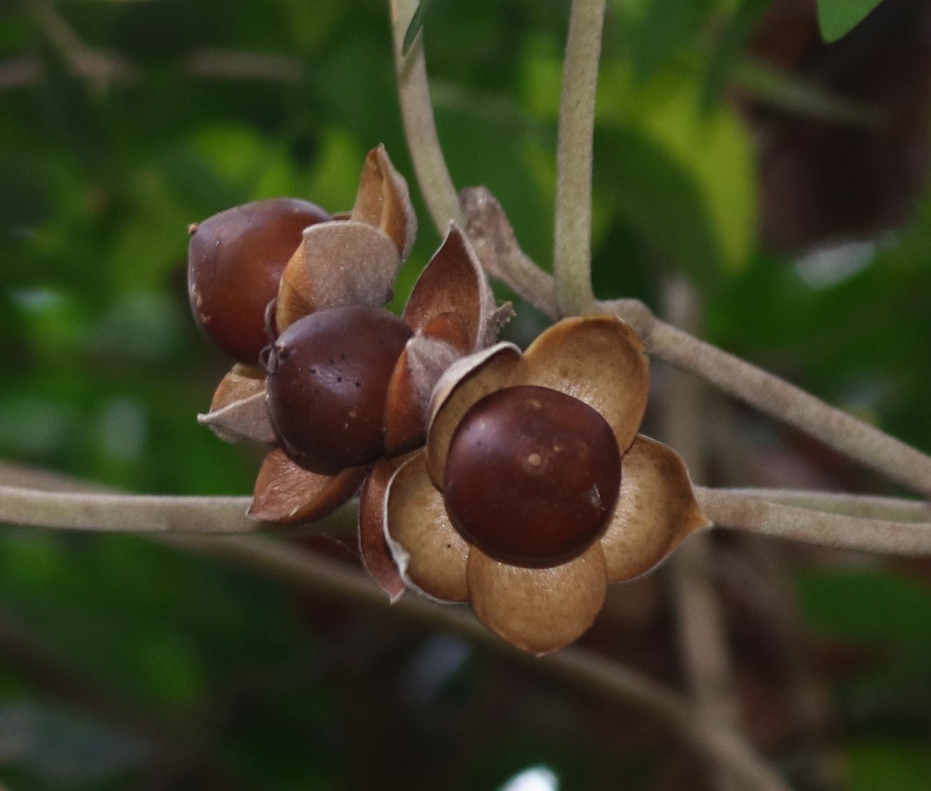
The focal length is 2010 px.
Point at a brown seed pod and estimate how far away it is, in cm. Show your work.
Pixel: (533, 476)
Opposite edges: (516, 564), (547, 389)
Size in pixels = √((547 - 516)² + (564 - 389)²) = 178 px
True size ≈ 1.5 cm
Distance from the camera = focal length · true size / size in pixels = 2010 · 1.5 / 178 = 16.9 cm
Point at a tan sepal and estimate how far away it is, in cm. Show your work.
Pixel: (650, 510)
Opposite edges: (629, 578), (667, 446)
Size in pixels = √((667 - 629)² + (578 - 446)²) = 137 px
True size ≈ 1.2 cm
Distance from the camera = focal length · true size / size in pixels = 2010 · 1.2 / 137 = 17.6 cm
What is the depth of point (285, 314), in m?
0.179
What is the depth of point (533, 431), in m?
0.164
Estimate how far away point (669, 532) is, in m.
0.171
